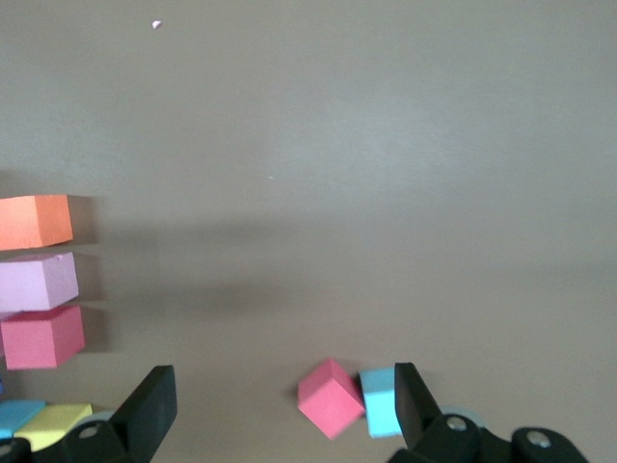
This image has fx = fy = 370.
The horizontal offset in the image from the tool tip to the blue block at (378,381) is 10.2 centimeters right.
The end effector points straight at the orange block at (33,221) after shifting 30.0 centimeters left and 4.3 centimeters up.
The distance from the fingertips to the pale pink block at (37,282) is 40.6 centimeters.
